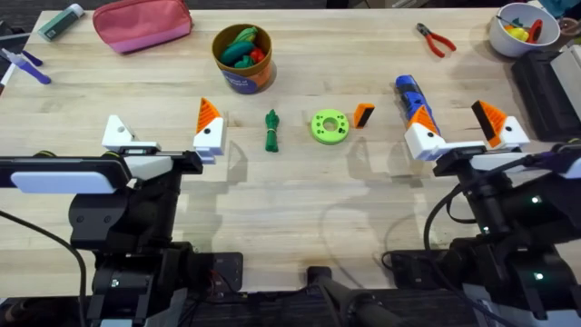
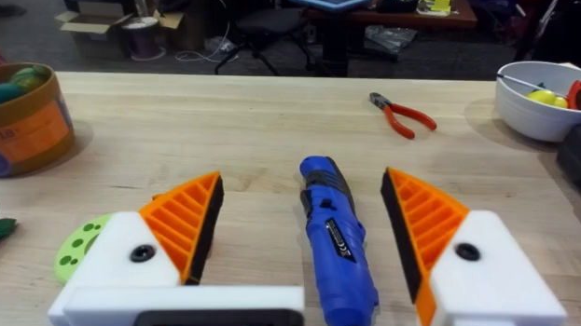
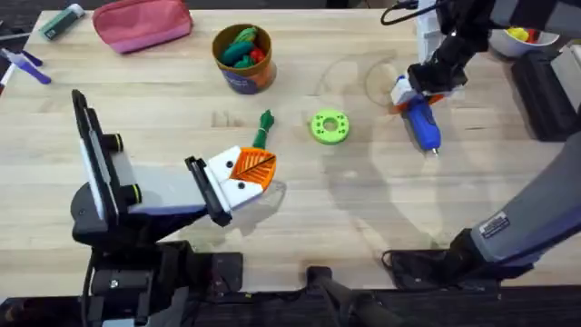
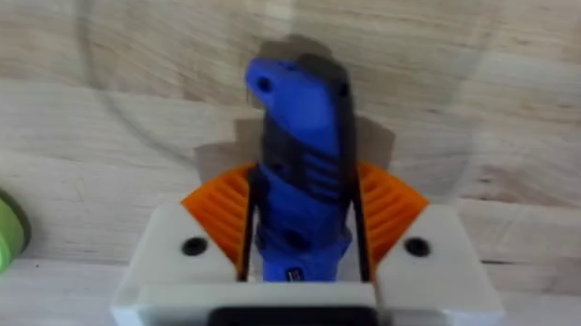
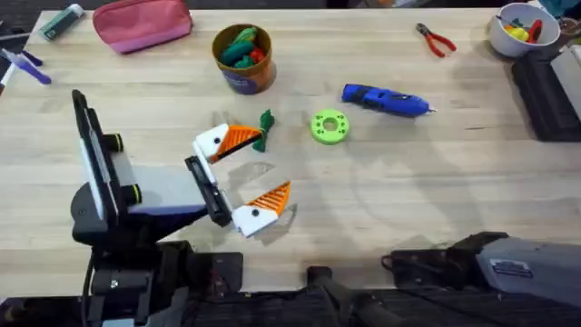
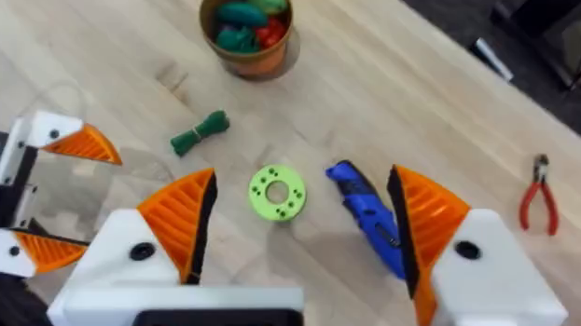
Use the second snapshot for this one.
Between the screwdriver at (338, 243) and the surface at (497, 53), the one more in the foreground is the screwdriver at (338, 243).
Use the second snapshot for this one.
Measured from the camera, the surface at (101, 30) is 115 inches away.
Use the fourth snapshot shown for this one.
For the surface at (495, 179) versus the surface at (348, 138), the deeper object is the surface at (495, 179).
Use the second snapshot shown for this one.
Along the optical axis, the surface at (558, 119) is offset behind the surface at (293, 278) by 4 inches.
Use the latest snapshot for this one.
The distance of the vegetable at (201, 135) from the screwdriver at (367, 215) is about 11 inches.
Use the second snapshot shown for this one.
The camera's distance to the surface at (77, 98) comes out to 24 inches.
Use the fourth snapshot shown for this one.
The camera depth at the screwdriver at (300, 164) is 7 inches.
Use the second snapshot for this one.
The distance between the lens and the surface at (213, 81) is 25 inches.
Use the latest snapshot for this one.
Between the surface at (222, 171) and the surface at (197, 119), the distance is 4 inches.
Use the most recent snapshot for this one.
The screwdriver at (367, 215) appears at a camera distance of 20 inches.
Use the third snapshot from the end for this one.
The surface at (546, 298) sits 11 inches from the camera.
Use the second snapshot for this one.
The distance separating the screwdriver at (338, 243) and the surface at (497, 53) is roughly 136 inches.
